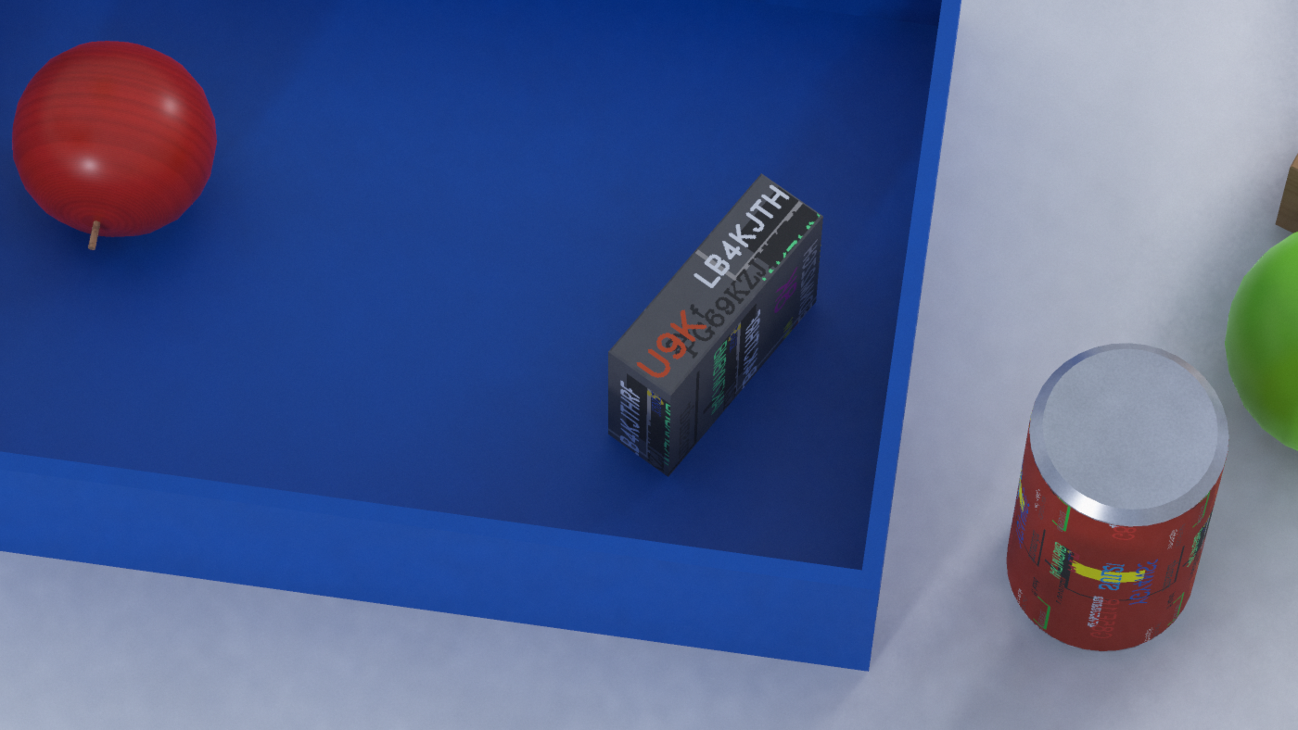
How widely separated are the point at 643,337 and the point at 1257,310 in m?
0.213

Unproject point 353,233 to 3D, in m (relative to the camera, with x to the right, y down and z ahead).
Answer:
(-0.106, -0.047, 1.985)

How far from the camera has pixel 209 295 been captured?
77.73 inches

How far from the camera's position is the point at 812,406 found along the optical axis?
1958 millimetres

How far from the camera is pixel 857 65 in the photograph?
201.5cm

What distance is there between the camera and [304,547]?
1.891 m

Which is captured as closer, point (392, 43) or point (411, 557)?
point (411, 557)

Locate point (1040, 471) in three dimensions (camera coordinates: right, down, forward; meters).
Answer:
(0.129, 0.035, 1.823)

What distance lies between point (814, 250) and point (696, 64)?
118mm

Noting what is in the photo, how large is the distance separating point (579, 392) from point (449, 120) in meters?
0.118

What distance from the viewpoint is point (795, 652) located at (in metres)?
1.914

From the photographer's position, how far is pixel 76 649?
192.1 centimetres

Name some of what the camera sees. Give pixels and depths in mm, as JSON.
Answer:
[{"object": "can", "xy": [1115, 496], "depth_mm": 1816}]

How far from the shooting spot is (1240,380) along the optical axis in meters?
1.921

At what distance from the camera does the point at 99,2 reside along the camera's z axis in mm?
2023

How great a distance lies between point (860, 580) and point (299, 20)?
0.327m
